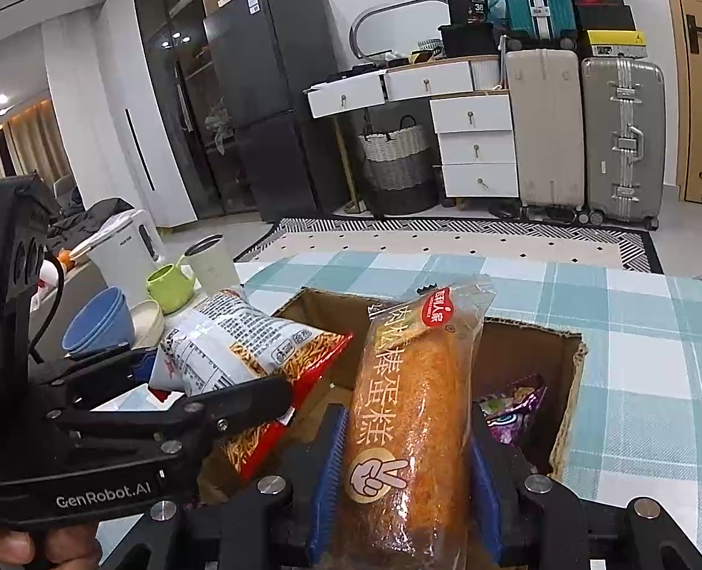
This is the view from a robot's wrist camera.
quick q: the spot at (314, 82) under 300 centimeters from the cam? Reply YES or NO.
YES
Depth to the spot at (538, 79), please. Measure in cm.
126.7 centimeters
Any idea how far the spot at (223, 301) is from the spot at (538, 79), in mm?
1633 millimeters
